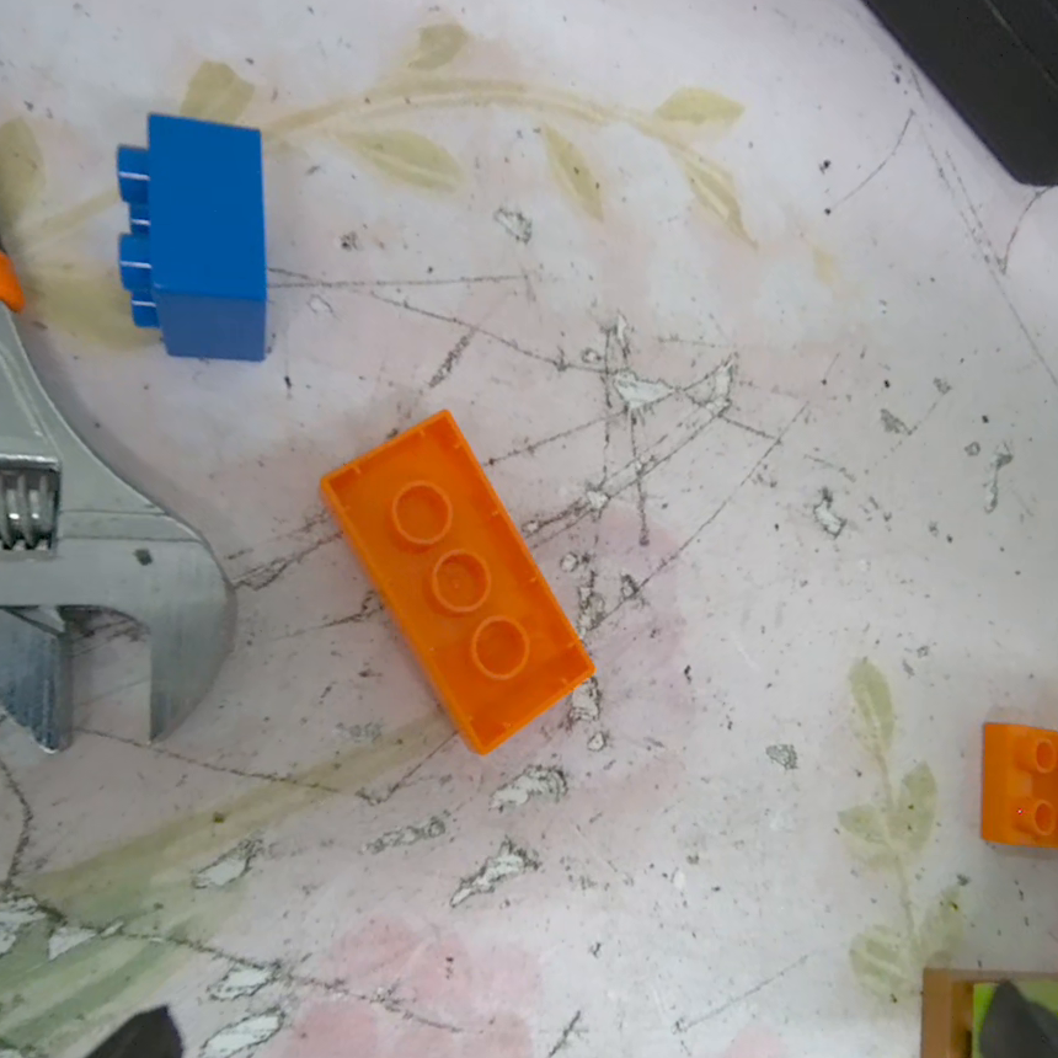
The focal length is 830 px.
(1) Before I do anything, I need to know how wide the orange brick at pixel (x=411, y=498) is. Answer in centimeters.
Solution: Roughly 3.2 cm
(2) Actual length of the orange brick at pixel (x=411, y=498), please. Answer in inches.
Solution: Roughly 2.5 in
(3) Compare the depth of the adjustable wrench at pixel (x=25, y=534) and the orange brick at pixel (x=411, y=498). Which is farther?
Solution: The orange brick
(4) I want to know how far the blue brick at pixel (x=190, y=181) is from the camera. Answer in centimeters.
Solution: Roughly 14.9 cm
